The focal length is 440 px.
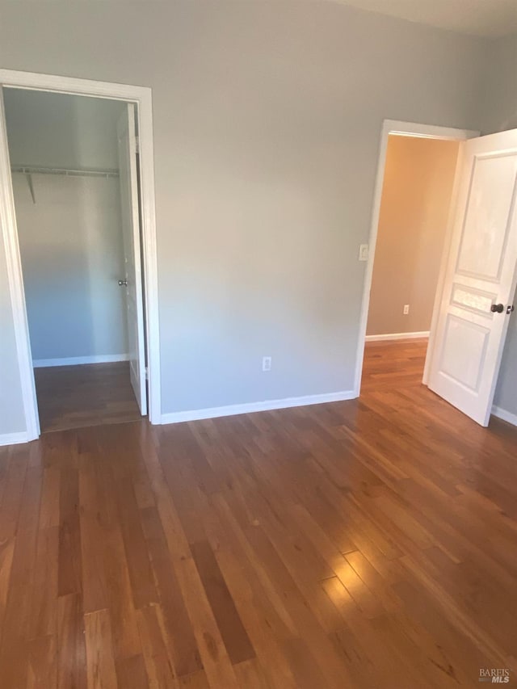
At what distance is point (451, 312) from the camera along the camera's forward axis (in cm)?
363

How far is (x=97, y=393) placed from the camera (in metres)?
3.73

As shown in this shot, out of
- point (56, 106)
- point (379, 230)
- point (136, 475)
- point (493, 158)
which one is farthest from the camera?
point (379, 230)

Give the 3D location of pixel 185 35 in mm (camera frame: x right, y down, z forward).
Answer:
(-429, -1816, 2600)

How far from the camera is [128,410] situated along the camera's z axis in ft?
11.2

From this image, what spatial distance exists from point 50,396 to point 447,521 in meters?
3.06

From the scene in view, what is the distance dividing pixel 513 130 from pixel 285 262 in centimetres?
175

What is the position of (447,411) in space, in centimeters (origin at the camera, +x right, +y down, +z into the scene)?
(154, 55, 361)

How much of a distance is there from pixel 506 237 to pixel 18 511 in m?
3.46

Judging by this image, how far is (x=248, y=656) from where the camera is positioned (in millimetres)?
1568

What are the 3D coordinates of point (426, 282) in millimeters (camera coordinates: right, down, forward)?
(2122, -783, 5578)

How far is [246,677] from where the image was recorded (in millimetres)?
1499

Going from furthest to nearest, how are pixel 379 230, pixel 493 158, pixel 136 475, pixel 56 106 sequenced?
pixel 379 230 → pixel 56 106 → pixel 493 158 → pixel 136 475

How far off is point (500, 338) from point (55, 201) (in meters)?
3.91

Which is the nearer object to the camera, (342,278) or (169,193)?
(169,193)

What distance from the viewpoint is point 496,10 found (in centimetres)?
281

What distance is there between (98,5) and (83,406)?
262cm

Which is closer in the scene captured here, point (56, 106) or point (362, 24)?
point (362, 24)

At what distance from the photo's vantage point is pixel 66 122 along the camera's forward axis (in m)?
3.91

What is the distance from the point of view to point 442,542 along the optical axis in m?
2.15

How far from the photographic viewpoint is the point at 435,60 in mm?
3160

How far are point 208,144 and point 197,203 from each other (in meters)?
0.37

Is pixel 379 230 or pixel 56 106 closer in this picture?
pixel 56 106
